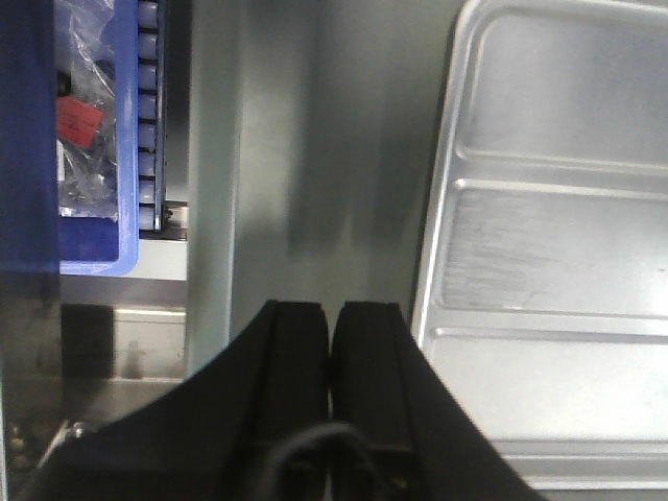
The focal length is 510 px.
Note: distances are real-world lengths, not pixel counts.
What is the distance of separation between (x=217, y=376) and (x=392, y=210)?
3.24 inches

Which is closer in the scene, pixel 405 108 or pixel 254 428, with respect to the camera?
pixel 254 428

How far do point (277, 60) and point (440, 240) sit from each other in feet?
0.224

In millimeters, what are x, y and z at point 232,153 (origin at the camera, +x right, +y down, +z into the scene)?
(-25, -20, 142)

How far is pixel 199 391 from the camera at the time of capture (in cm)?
7.8

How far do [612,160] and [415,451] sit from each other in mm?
118

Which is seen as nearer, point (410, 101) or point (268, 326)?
point (268, 326)

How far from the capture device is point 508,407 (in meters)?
0.164

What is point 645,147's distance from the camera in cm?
14.9

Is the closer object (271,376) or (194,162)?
(271,376)

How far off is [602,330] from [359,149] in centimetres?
9.4

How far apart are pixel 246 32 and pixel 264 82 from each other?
1.3cm

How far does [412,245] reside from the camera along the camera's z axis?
15.3cm

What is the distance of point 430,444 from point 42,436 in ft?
0.536

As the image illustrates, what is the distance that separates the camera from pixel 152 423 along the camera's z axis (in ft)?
0.225

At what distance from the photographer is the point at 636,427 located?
169 millimetres

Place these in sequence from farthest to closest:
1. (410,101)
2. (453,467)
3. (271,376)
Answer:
(410,101) > (271,376) > (453,467)

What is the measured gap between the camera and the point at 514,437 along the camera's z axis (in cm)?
16.6

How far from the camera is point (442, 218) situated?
5.84 inches

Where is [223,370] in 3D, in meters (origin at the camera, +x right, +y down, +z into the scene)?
(-0.016, 0.024, 0.085)

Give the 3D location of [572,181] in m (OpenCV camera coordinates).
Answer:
(0.072, -0.013, 0.149)

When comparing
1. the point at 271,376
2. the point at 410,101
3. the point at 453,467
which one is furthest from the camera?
the point at 410,101

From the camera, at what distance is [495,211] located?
15.0cm
